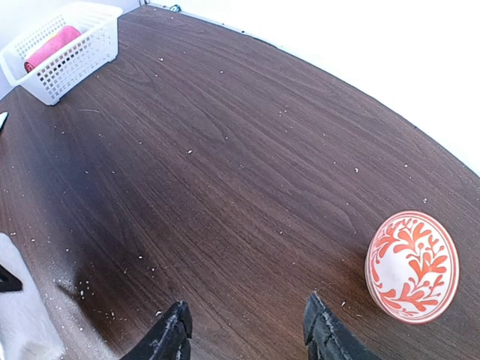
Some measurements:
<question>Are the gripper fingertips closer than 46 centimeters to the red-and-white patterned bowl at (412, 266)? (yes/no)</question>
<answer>Yes</answer>
